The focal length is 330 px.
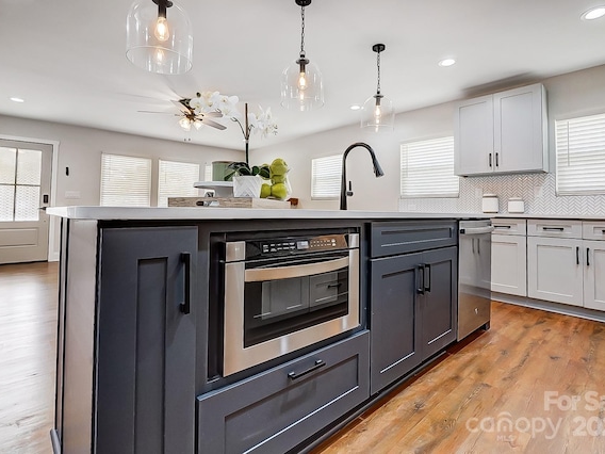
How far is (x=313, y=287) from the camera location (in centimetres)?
123

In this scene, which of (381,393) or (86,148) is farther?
(86,148)

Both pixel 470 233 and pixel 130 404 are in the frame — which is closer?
pixel 130 404

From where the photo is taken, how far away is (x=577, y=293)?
3070 mm

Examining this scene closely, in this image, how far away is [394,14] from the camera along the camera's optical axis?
8.71 feet

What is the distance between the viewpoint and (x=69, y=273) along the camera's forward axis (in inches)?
42.8

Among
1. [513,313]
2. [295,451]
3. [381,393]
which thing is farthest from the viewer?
[513,313]

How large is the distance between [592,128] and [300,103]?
3206mm

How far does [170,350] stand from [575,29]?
3.84m

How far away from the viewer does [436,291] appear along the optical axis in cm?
191

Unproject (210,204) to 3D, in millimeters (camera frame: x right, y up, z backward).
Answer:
(-379, 95, -1389)

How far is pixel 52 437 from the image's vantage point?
131 cm

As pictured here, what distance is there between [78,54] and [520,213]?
512cm

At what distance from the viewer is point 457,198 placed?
4583mm

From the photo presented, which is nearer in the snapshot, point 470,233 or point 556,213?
point 470,233

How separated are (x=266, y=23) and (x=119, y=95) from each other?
2.81 m

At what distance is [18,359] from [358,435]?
2.09m

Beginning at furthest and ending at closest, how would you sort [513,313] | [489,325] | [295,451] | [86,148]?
[86,148], [513,313], [489,325], [295,451]

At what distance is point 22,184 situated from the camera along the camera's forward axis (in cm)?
591

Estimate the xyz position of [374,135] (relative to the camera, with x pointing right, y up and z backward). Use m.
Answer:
(1.22, 1.54, -5.59)

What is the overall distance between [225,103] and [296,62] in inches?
41.1

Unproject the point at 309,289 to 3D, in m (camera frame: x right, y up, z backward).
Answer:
(0.03, -0.23, -1.22)

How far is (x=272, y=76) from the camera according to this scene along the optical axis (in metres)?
4.00
